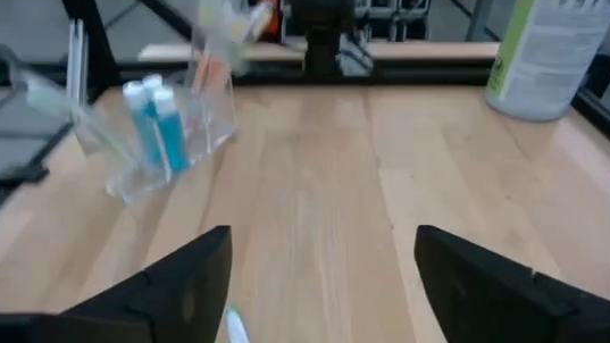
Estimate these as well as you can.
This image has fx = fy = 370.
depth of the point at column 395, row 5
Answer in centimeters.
Somewhere near 201.8 centimeters.
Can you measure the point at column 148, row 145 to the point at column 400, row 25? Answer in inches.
It's about 79.2 inches.
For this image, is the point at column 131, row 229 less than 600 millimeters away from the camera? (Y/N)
Y
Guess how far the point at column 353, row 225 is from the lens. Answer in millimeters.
I'd estimate 366 millimeters.
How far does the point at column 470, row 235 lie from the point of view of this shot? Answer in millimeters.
The point at column 470, row 235 sits about 357 millimeters away.
